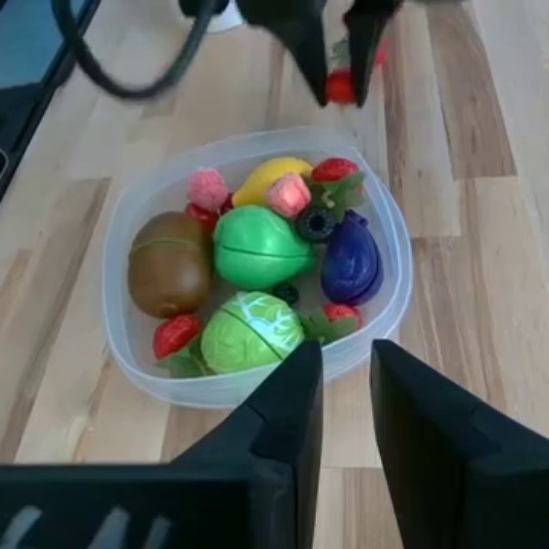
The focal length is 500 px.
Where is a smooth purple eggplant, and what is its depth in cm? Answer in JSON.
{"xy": [351, 276], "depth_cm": 27.8}
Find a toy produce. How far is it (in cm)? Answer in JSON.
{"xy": [168, 267], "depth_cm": 28.7}
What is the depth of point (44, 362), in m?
0.314
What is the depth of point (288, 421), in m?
0.069
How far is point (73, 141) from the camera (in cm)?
43.2
